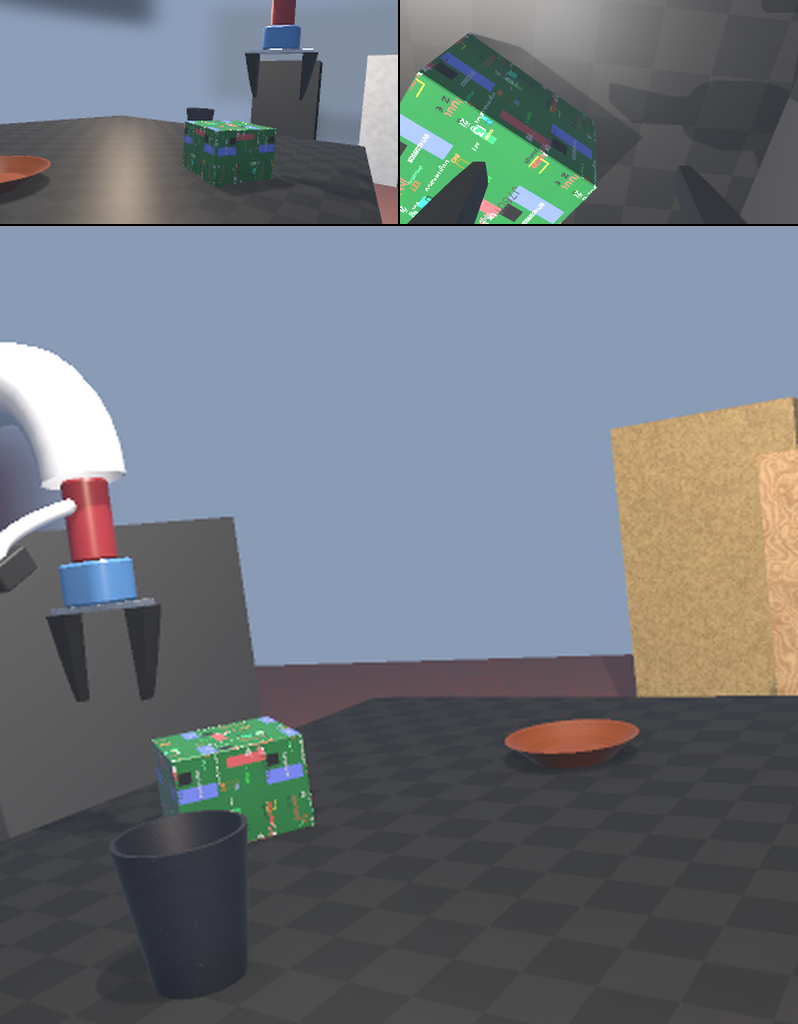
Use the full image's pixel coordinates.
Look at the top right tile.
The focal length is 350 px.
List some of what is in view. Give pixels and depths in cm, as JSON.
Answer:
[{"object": "box", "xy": [492, 129], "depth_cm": 19.5}]

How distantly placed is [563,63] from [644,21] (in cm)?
6.9

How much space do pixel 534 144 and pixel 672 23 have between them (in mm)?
139

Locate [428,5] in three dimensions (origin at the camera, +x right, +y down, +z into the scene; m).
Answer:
(-0.124, -0.078, 0.251)

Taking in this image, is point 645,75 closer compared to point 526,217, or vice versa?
point 526,217

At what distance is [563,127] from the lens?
24.7 cm

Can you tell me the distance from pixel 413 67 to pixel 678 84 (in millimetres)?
212

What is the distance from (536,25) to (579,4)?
0.036 meters

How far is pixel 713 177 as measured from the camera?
325 mm

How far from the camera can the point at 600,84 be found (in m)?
0.282

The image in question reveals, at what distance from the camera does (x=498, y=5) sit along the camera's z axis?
0.252 meters

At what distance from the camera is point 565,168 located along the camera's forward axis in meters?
0.208

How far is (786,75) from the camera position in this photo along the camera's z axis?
28.3 cm

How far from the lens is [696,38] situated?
268mm

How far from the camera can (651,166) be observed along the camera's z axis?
1.043 feet

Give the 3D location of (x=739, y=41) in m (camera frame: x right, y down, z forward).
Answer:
(0.106, -0.053, 0.270)
